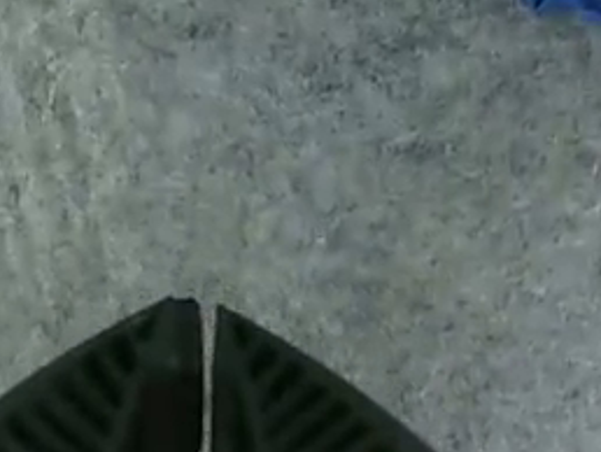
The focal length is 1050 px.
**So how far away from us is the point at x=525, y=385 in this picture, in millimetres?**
About 270 mm.

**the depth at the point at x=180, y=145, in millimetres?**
About 251 mm.

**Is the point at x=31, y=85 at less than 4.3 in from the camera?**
No.

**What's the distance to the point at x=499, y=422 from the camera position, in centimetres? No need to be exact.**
About 27 cm.

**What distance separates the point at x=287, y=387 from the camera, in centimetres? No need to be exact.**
About 12 cm.

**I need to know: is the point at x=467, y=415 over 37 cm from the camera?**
No.

